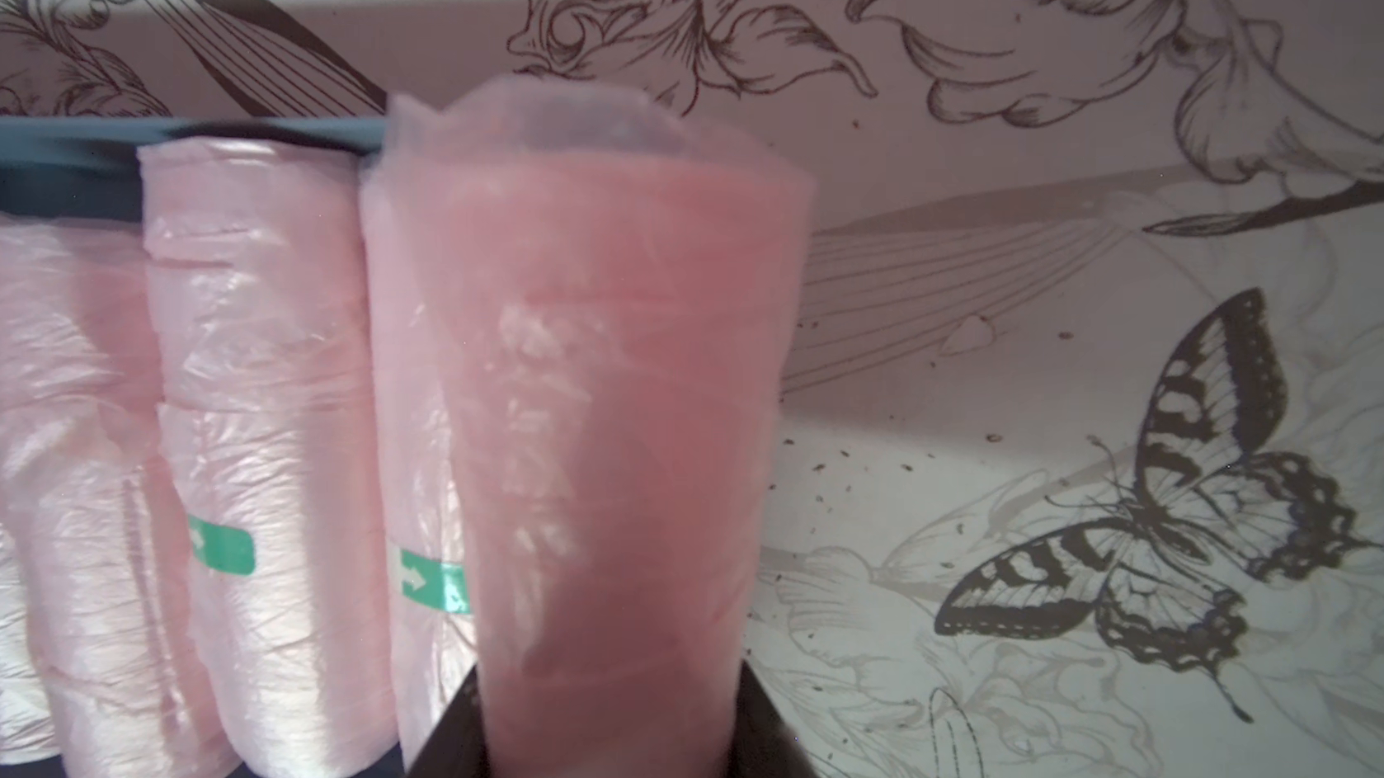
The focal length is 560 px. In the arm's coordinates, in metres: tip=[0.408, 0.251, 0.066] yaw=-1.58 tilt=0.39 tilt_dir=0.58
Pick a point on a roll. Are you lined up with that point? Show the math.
Roll: pixel (53, 278)
Going straight down, the gripper lands at: (613, 696)
Offset right in the picture ≈ -0.120 m
Offset up in the picture ≈ 0.066 m
Picture right, in the arm's axes = (cos(yaw), sin(yaw)) = (cos(-1.58), sin(-1.58)) = (-0.009, -1.000)
Picture up, in the arm's axes = (-sin(yaw), cos(yaw)) = (1.000, -0.009)
Move = offset right · picture right + offset up · picture up = -0.120 · (-0.009, -1.000) + 0.066 · (1.000, -0.009) = (0.067, 0.119) m
New position = tip + move = (0.408, 0.251) + (0.067, 0.119) = (0.475, 0.370) m
Distance to move = √(0.067² + 0.119²) = 0.137 m
Lined up (within 0.02 m)? 0.137 ≥ 0.02, so no
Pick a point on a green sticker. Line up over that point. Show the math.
Green sticker: pixel (223, 546)
Going straight down, the gripper lands at: (613, 696)
Offset right in the picture ≈ -0.088 m
Offset up in the picture ≈ 0.013 m
Picture right, in the arm's axes = (cos(yaw), sin(yaw)) = (cos(-1.58), sin(-1.58)) = (-0.009, -1.000)
Picture up, in the arm's axes = (-sin(yaw), cos(yaw)) = (1.000, -0.009)
Move = offset right · picture right + offset up · picture up = -0.088 · (-0.009, -1.000) + 0.013 · (1.000, -0.009) = (0.014, 0.088) m
New position = tip + move = (0.408, 0.251) + (0.014, 0.088) = (0.422, 0.339) m
Distance to move = √(0.014² + 0.088²) = 0.089 m
Lined up already (within 0.02 m)? 0.089 ≥ 0.02, so no
